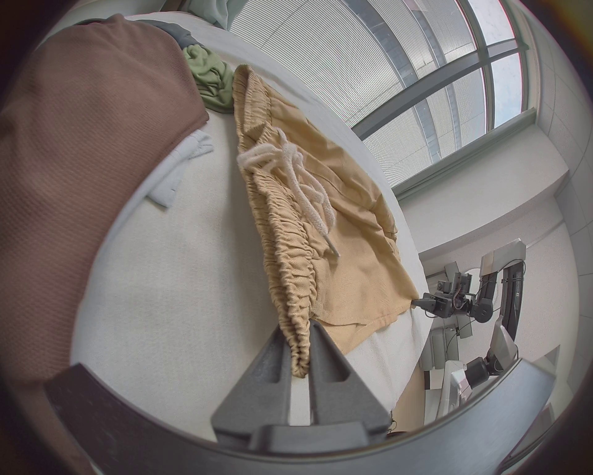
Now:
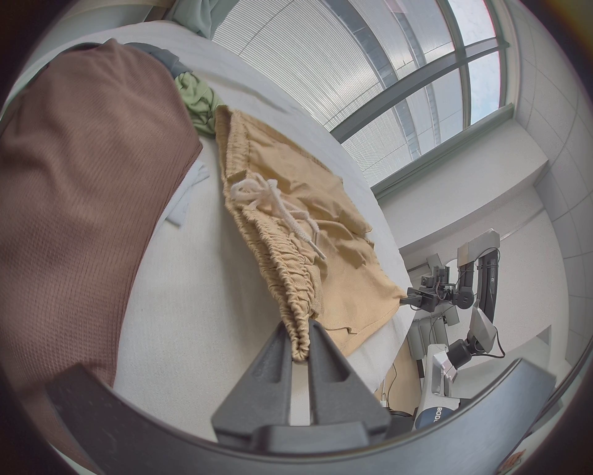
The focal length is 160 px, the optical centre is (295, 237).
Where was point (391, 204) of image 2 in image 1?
[410, 208]
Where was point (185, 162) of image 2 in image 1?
[182, 129]
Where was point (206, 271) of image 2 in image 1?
[194, 274]
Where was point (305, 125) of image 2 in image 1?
[325, 119]
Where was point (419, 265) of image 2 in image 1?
[436, 272]
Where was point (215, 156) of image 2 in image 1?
[223, 131]
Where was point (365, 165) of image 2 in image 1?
[384, 166]
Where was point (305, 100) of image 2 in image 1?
[324, 97]
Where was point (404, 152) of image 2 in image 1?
[424, 154]
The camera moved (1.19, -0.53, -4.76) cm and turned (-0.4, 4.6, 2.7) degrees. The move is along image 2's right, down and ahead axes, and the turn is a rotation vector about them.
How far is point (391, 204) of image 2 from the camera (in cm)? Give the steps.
Same point in image 1: (410, 208)
Lens distortion: too large to triangulate
Depth by eye ≈ 190.3 cm
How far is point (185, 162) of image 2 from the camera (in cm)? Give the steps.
Same point in image 1: (182, 129)
Lens distortion: too large to triangulate
Depth by eye ≈ 13.5 cm
